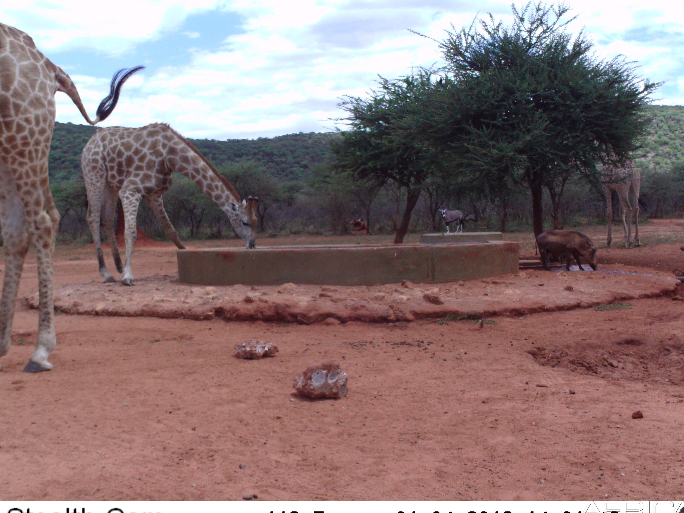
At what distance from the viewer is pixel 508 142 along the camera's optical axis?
11036mm

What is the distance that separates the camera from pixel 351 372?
14.4 feet

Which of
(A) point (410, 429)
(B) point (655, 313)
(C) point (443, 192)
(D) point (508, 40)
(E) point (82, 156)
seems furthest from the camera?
(C) point (443, 192)

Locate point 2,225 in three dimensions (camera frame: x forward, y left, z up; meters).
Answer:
(4.44, 2.62, 0.24)

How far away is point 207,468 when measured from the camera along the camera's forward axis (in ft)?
8.58

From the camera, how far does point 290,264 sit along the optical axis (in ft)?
24.8

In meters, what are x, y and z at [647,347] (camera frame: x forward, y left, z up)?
(4.84, -2.59, -0.77)

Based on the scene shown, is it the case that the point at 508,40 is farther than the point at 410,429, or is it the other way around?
the point at 508,40

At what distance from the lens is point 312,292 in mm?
7087

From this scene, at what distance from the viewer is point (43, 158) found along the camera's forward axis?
431 cm

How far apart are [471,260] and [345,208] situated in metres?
23.5

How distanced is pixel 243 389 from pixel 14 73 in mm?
2786

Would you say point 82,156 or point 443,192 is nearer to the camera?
point 82,156

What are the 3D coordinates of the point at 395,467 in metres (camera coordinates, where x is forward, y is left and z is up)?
(2.65, -0.25, -0.98)

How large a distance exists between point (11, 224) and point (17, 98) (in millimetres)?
969

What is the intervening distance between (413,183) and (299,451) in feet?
50.7

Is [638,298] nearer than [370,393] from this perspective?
No

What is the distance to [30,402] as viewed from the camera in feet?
11.6

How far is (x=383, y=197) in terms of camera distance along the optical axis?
3266 cm

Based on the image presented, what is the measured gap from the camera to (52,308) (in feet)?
14.4

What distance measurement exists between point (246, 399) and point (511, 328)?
326 cm

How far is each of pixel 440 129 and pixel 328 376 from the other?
29.6ft

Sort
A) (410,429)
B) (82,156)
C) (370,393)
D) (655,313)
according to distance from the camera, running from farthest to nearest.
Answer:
(82,156), (655,313), (370,393), (410,429)
